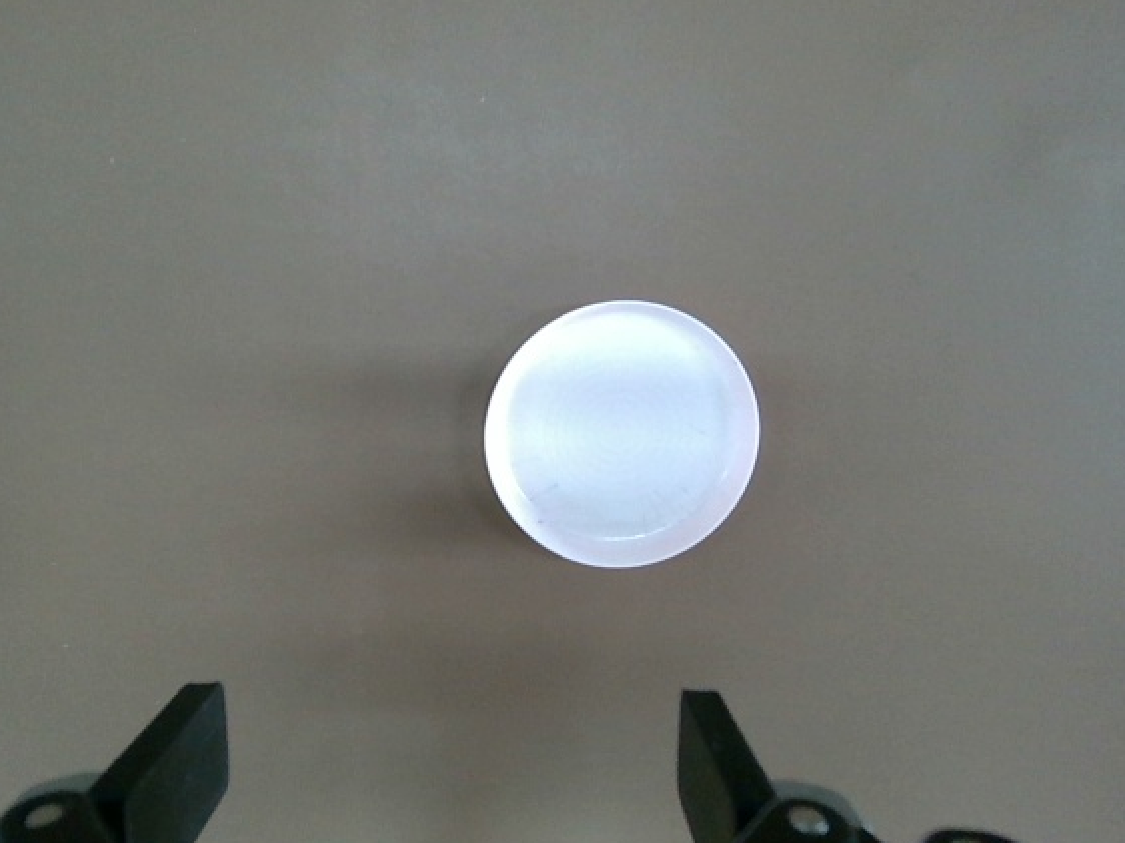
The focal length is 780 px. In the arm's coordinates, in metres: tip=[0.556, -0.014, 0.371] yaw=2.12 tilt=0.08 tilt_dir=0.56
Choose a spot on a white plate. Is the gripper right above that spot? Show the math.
White plate: pixel (622, 408)
Going straight down, the gripper lands at: (488, 412)
Offset right in the image ≈ 0.091 m
Offset up in the image ≈ -0.001 m
Image right, in the arm's axes = (cos(yaw), sin(yaw)) = (cos(2.12), sin(2.12)) = (-0.522, 0.853)
Image up, in the arm's axes = (-sin(yaw), cos(yaw)) = (-0.853, -0.522)
Move = offset right · image right + offset up · image up = 0.091 · (-0.522, 0.853) + (-0.001) · (-0.853, -0.522) = (-0.047, 0.078) m
Goal = tip + move = (0.556, -0.014) + (-0.047, 0.078) = (0.509, 0.064) m
Distance to move = √((-0.047)² + 0.078²) = 0.091 m
Lined up (within 0.02 m)? 0.091 ≥ 0.02, so no
